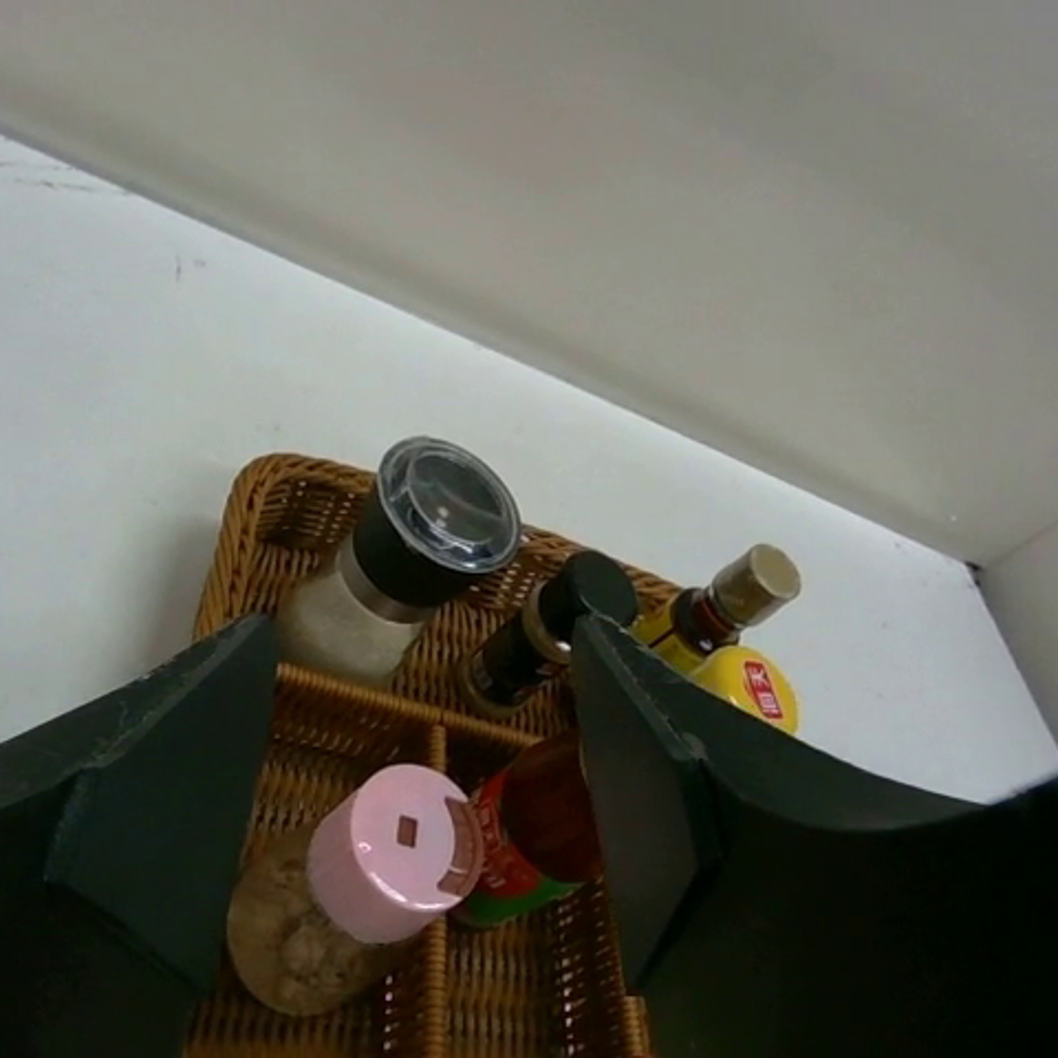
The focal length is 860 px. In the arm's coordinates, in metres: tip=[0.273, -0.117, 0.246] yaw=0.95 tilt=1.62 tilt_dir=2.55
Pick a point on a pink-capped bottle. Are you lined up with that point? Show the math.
Pink-capped bottle: at (386, 860)
Going straight down, the gripper lands at: (110, 987)
Offset right in the picture: about 0.050 m
Offset up in the picture: about 0.014 m
Picture right, in the arm's axes = (cos(yaw), sin(yaw)) = (cos(0.95), sin(0.95)) = (0.582, 0.813)
Picture up, in the arm's axes = (-sin(yaw), cos(yaw)) = (-0.813, 0.582)
Move = offset right * picture right + offset up * picture up = 0.050 * (0.582, 0.813) + 0.014 * (-0.813, 0.582) = (0.018, 0.049) m
Target = tip + move = (0.273, -0.117) + (0.018, 0.049) = (0.291, -0.068) m
Distance to move = sqrt(0.018^2 + 0.049^2) = 0.052 m
Lined up (within 0.02 m)? 0.052 >= 0.02, so no
